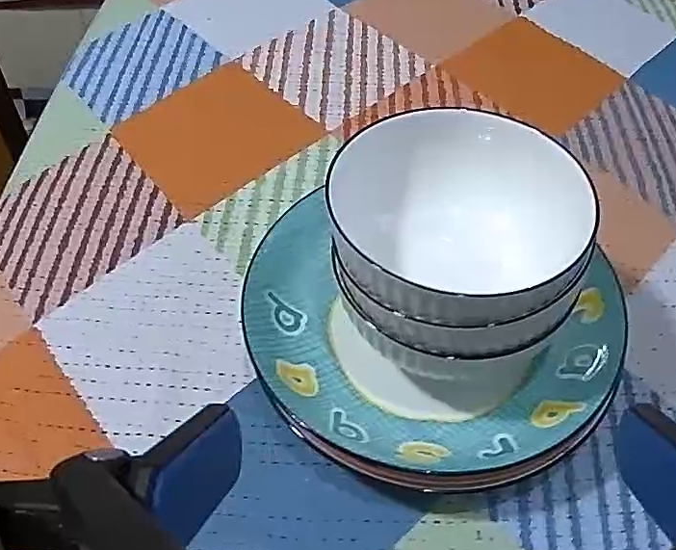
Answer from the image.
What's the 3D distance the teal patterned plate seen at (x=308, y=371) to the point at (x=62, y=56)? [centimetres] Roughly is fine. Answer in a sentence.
distance from the teal patterned plate seen at (x=308, y=371) to the point at (x=62, y=56) is roughly 150 cm

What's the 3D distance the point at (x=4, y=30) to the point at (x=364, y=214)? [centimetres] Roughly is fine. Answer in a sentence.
distance from the point at (x=4, y=30) to the point at (x=364, y=214) is roughly 156 cm

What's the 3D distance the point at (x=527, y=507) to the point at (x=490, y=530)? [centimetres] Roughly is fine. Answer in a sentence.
distance from the point at (x=527, y=507) to the point at (x=490, y=530) is roughly 2 cm

